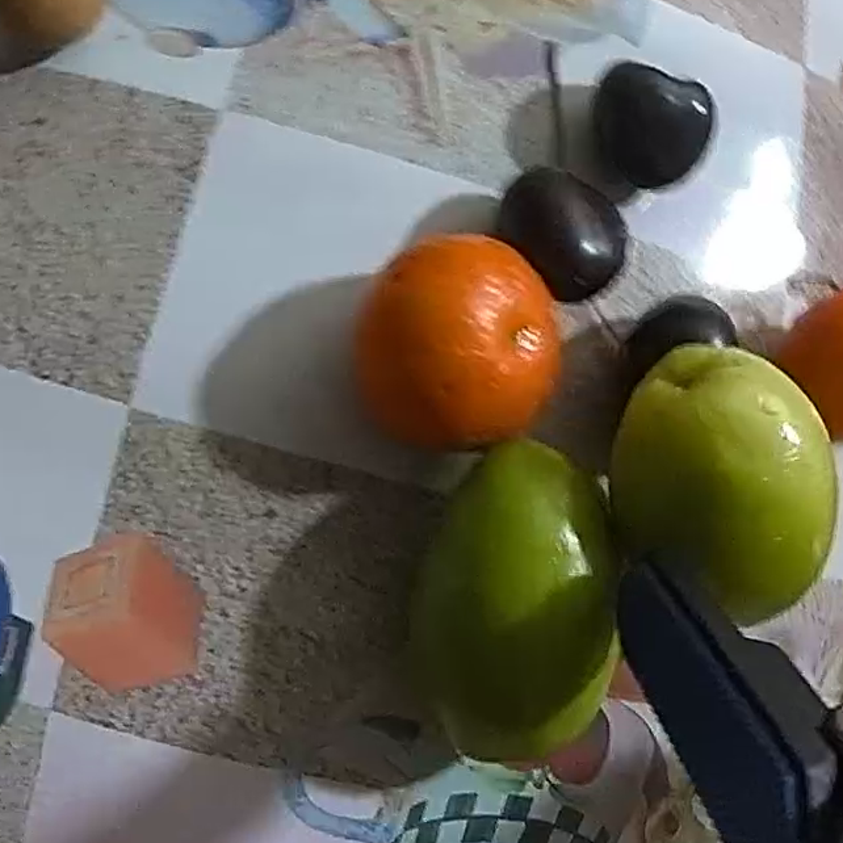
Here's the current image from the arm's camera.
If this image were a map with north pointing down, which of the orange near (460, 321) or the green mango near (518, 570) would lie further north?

The green mango

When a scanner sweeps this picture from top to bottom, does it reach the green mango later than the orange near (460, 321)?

Yes

